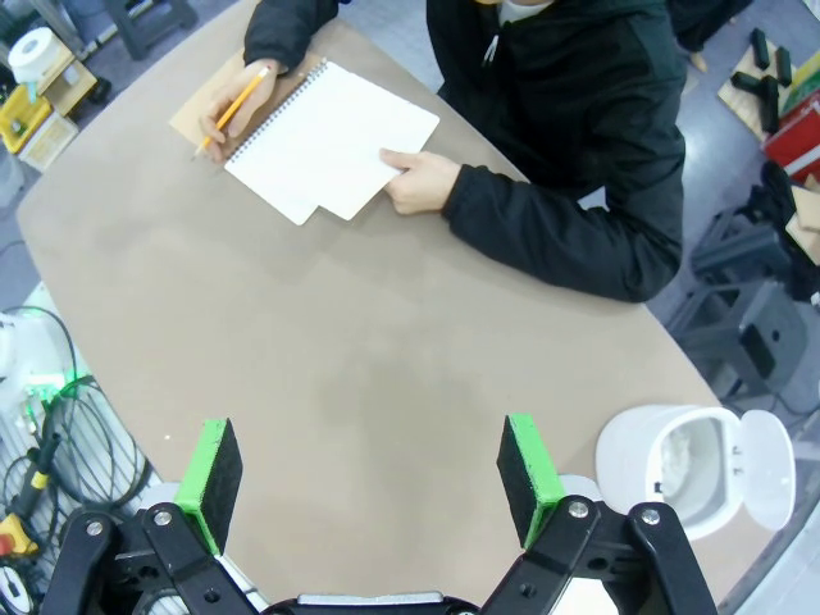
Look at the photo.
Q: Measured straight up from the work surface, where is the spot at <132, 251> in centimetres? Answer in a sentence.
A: Measured up from the work surface, the spot at <132, 251> is at 0.0cm.
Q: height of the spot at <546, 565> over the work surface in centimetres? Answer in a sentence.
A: The spot at <546, 565> is 44.8cm above the work surface.
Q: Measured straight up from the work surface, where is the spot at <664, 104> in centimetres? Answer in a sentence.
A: Relative to the work surface, the height of the spot at <664, 104> is 14.9cm.
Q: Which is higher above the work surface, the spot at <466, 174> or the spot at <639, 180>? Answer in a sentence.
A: The one that's higher is the spot at <639, 180>.
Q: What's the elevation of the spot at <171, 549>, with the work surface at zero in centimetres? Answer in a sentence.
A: The spot at <171, 549> is 44.9cm above the work surface.
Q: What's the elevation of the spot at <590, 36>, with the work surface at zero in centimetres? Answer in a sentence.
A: Measured up from the work surface, the spot at <590, 36> is at 15.9cm.
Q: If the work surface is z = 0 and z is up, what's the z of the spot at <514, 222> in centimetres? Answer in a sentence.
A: The spot at <514, 222> is 5.7cm above the work surface.
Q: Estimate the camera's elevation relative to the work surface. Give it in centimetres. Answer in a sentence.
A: The camera is 53.0cm above the work surface.
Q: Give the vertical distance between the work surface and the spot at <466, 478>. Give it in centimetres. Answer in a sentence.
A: Measured up from the work surface, the spot at <466, 478> is at 0.0cm.
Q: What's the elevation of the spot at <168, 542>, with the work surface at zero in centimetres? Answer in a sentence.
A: The spot at <168, 542> is 44.7cm above the work surface.
